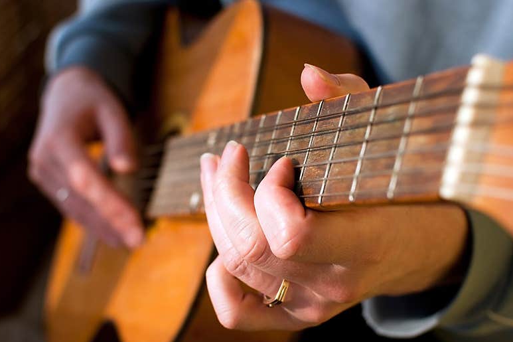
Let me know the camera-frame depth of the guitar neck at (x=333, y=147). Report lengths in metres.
0.873 m
